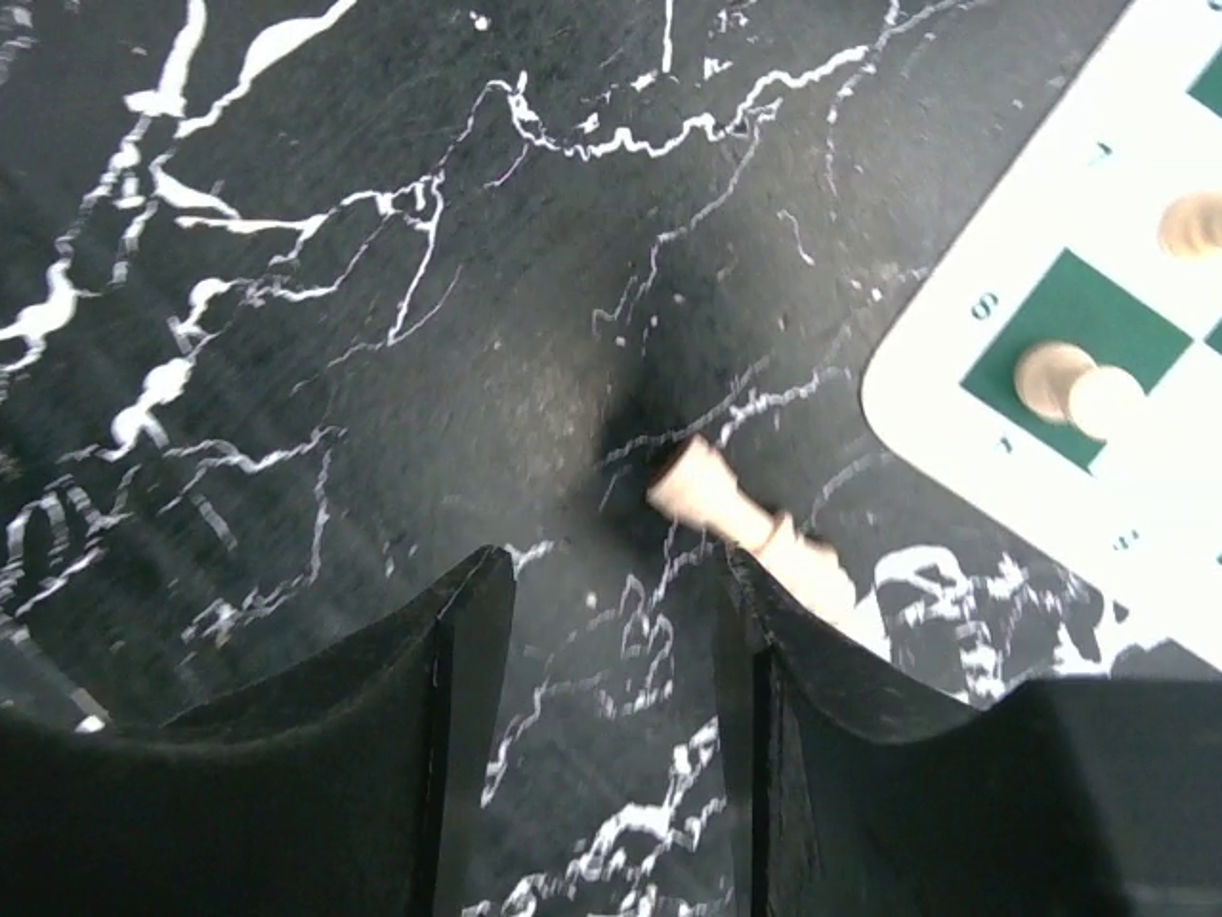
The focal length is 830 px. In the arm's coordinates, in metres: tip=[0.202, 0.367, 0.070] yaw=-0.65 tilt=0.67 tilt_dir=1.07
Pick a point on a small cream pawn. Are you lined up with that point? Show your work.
Small cream pawn: at (1089, 396)
Where the gripper would land, going straight down: (640, 491)
Offset right in the image ~ 0.090 m
Offset up in the image ~ 0.028 m
Image right, in the arm's axes = (cos(yaw), sin(yaw)) = (cos(-0.65), sin(-0.65)) = (0.796, -0.605)
Image up, in the arm's axes = (-sin(yaw), cos(yaw)) = (0.605, 0.796)
Move = offset right * image right + offset up * image up = 0.090 * (0.796, -0.605) + 0.028 * (0.605, 0.796) = (0.089, -0.032) m
New position = tip + move = (0.202, 0.367) + (0.089, -0.032) = (0.291, 0.335) m
Distance to move = sqrt(0.089**2 + (-0.032)**2) = 0.095 m
Lined up (within 0.02 m)? 0.095 >= 0.02, so no
